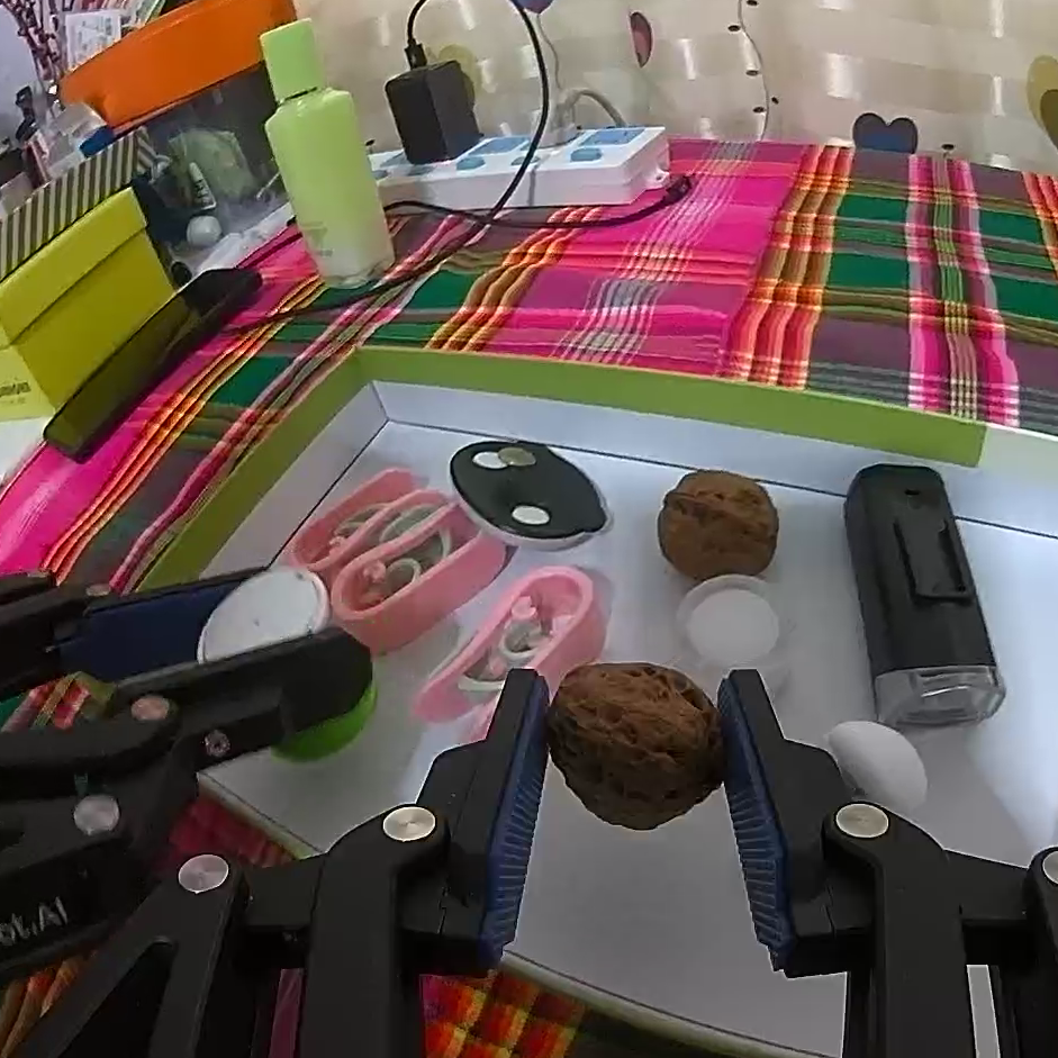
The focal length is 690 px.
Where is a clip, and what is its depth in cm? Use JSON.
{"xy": [588, 629], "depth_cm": 15.9}
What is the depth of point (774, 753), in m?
0.092
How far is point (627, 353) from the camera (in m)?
0.254
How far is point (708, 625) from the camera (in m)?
0.149
